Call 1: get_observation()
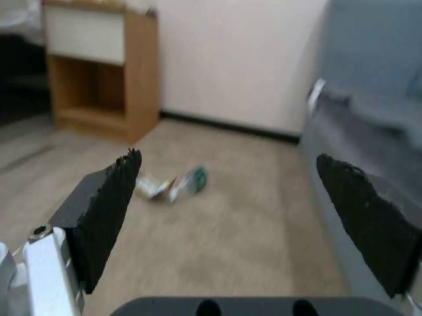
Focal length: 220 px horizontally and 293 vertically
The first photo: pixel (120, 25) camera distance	85 cm
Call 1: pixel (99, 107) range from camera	115 cm
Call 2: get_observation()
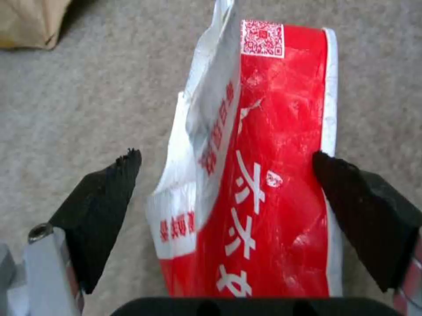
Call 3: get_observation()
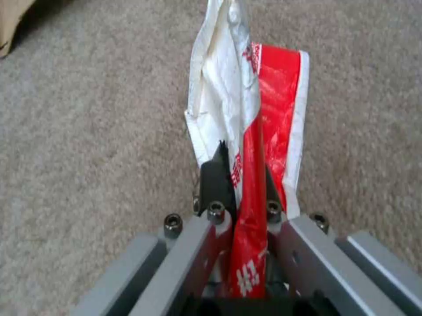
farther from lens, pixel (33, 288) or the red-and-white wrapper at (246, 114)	Pixel (33, 288)
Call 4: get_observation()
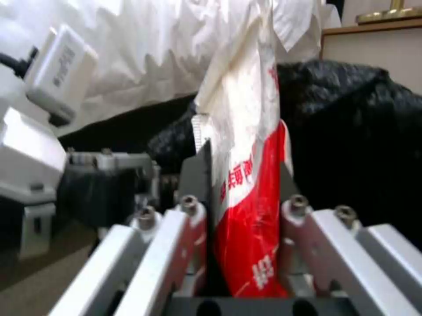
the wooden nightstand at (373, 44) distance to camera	70 cm
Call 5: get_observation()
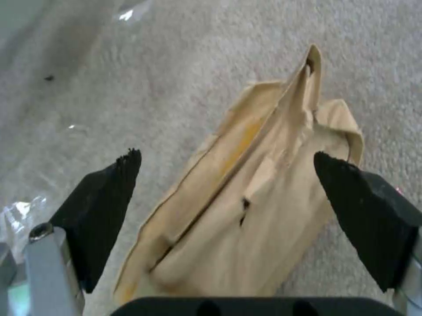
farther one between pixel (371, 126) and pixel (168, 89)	Pixel (168, 89)
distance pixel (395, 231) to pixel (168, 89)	21 cm
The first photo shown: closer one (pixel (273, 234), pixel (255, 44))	Pixel (273, 234)
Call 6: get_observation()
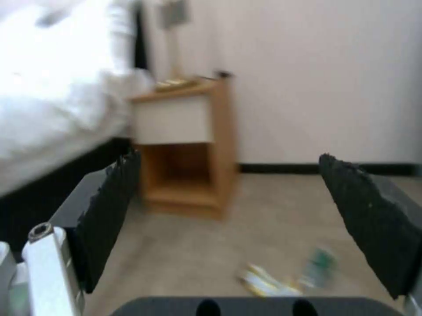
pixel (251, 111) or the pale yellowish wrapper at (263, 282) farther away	Pixel (251, 111)
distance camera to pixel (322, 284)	63 cm
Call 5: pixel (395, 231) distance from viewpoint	8 cm
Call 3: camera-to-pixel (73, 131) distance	16 cm
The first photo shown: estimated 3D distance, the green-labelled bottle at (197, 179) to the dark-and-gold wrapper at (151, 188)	15 cm
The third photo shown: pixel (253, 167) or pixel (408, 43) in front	Pixel (253, 167)
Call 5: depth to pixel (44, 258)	6 cm
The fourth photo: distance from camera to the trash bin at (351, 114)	17 cm
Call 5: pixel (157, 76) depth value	25 cm
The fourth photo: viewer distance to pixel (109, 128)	49 cm
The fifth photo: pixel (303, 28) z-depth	23 cm
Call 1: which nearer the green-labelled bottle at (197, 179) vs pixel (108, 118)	The green-labelled bottle at (197, 179)
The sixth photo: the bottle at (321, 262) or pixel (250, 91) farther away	Pixel (250, 91)
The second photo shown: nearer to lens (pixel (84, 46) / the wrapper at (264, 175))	The wrapper at (264, 175)
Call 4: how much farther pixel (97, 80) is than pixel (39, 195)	31 cm
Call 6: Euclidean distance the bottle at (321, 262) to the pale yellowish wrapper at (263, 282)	17 cm
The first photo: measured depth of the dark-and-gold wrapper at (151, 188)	71 cm
